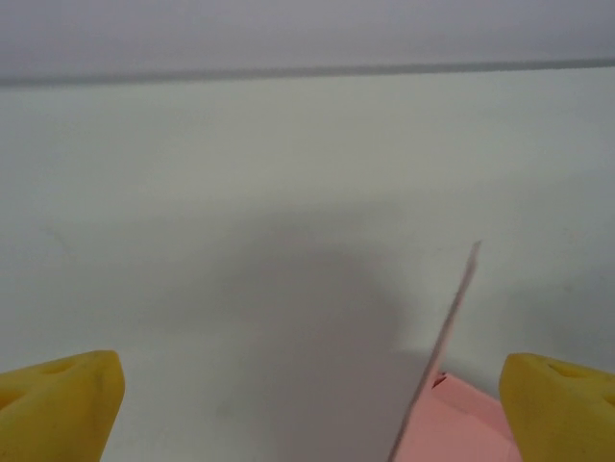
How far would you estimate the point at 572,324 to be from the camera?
35.2 cm

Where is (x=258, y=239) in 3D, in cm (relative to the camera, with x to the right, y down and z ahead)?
(-4.5, 0.8, 36.8)

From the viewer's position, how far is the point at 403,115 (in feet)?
1.575

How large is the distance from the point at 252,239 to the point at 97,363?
11.14 inches

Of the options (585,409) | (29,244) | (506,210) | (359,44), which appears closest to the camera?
(585,409)

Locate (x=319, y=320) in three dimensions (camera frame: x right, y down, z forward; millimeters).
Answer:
(13, 78, 332)

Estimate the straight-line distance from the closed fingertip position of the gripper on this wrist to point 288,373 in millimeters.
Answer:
229

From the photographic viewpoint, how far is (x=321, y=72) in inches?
20.14

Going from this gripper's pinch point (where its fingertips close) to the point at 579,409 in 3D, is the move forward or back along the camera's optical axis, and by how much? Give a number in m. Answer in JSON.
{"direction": "back", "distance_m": 0.026}

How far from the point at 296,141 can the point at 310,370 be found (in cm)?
25.6

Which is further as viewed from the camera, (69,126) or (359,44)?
(359,44)

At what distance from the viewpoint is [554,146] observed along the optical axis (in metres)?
0.476

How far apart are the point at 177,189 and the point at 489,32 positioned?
472mm

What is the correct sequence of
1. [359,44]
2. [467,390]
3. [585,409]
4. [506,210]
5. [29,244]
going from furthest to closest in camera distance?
1. [359,44]
2. [506,210]
3. [29,244]
4. [467,390]
5. [585,409]

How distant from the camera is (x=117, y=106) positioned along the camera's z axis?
442 millimetres

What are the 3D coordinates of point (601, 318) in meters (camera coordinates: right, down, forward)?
(0.285, 0.084, 0.359)

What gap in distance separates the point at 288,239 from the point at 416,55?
0.350 metres

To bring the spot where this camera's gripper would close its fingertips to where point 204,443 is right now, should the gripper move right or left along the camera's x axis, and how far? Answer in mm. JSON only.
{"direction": "left", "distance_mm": 76}

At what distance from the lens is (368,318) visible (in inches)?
13.28

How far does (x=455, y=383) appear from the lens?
300 millimetres

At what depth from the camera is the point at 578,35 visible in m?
0.544

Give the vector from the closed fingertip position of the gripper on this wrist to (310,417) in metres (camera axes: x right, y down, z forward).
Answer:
(0.003, 0.110, 0.198)

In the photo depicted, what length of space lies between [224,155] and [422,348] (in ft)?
0.928

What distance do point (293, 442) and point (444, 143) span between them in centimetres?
36.7

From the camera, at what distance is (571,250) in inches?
15.61

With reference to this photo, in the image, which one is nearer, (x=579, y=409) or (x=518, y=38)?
(x=579, y=409)

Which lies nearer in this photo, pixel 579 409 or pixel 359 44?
pixel 579 409
